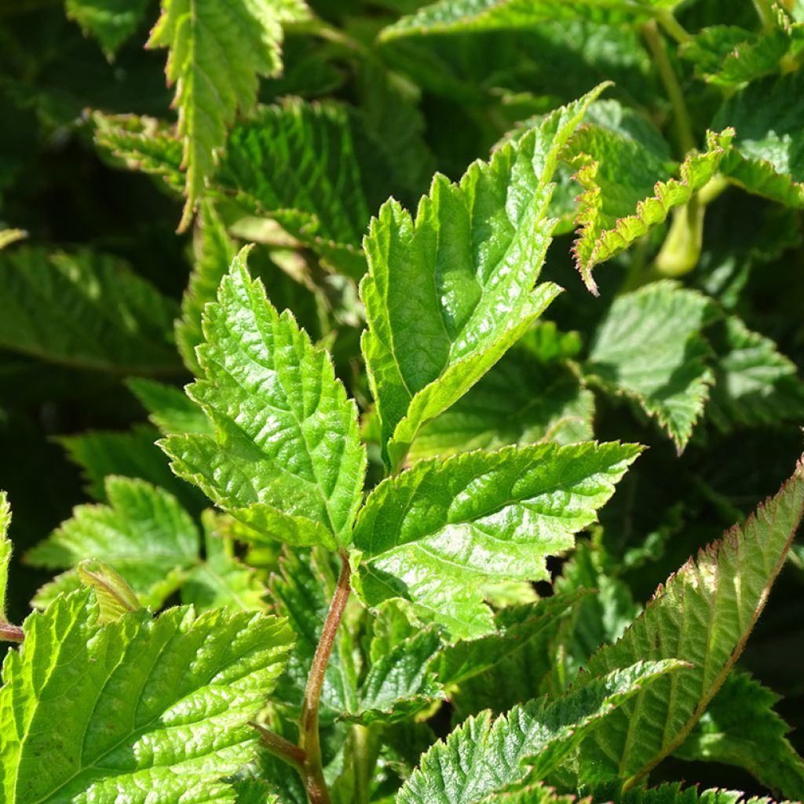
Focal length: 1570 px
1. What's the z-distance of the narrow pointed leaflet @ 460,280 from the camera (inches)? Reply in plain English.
The narrow pointed leaflet @ 460,280 sits 8.7 inches from the camera.
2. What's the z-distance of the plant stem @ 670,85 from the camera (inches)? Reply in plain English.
The plant stem @ 670,85 sits 10.7 inches from the camera.
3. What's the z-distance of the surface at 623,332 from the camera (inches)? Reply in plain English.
The surface at 623,332 sits 11.1 inches from the camera.
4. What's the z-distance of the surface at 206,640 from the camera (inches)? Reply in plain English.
The surface at 206,640 sits 8.0 inches from the camera.
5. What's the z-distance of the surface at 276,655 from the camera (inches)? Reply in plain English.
The surface at 276,655 sits 8.1 inches from the camera.
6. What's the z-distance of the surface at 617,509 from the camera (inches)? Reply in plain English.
The surface at 617,509 sits 11.0 inches from the camera.
